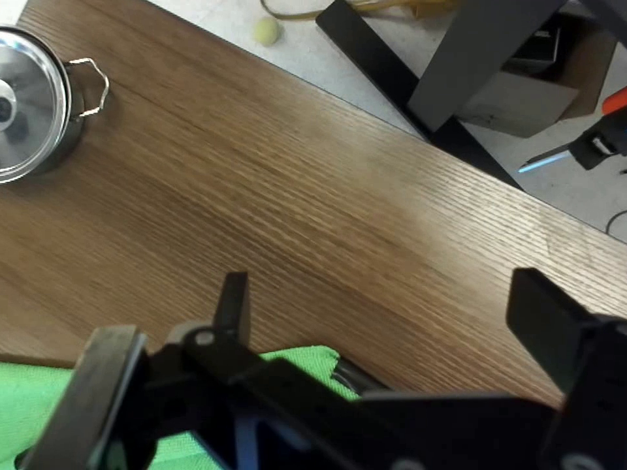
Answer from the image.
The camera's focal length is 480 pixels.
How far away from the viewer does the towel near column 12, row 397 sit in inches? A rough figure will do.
Estimated at 13 in.
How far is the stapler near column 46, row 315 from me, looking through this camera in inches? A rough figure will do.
This photo doesn't show any stapler.
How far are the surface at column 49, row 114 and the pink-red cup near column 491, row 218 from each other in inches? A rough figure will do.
There isn't a pink-red cup in this view.
